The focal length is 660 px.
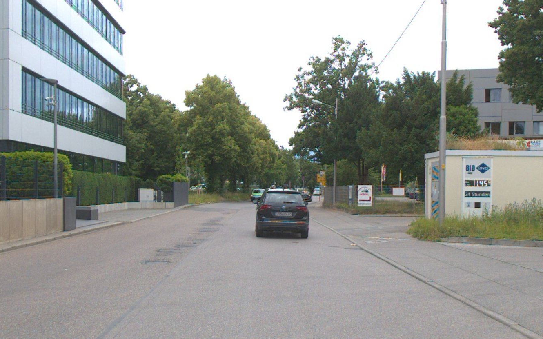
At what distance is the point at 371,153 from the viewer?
1679 inches

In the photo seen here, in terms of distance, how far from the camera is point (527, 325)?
7845mm

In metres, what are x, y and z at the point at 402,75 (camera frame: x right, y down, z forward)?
(8.72, -5.94, 43.92)

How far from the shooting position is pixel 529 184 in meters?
23.6

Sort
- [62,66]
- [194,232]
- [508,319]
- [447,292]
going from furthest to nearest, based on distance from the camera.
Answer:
1. [62,66]
2. [194,232]
3. [447,292]
4. [508,319]

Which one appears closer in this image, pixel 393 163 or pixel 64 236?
pixel 64 236

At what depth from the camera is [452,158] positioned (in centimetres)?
2424

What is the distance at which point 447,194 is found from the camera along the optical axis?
24218 millimetres

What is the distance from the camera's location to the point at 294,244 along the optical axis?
19.5 meters

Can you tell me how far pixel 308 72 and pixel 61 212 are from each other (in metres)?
46.3

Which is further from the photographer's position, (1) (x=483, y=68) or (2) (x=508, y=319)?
(1) (x=483, y=68)

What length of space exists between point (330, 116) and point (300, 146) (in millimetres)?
12325

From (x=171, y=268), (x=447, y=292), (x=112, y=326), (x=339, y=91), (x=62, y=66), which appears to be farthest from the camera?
(x=339, y=91)

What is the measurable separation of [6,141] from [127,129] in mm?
37423

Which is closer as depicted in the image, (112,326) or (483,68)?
(112,326)

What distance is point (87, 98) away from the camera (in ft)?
146

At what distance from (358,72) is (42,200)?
156ft

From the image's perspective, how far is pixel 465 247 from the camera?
17561 mm

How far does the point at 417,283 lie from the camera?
1188 centimetres

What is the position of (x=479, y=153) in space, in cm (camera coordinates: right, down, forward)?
(764, -57, 2421)

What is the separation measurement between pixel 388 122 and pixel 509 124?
1068 inches

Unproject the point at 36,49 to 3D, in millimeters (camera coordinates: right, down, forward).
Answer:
(-12153, -5915, 34452)

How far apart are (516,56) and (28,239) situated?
69.4 feet
